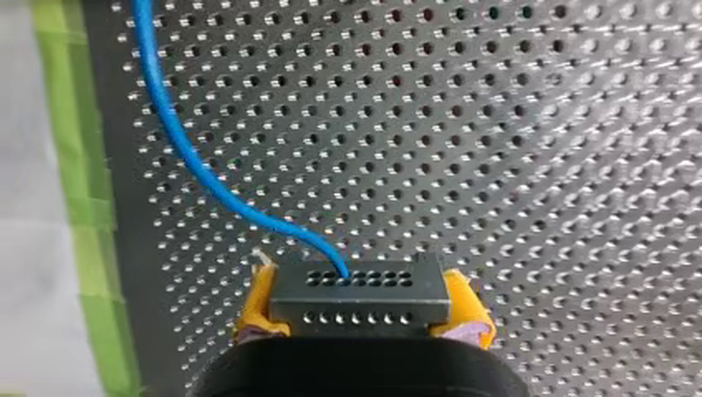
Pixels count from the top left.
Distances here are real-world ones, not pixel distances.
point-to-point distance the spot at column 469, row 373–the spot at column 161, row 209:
35.9 cm
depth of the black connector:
11.2 cm
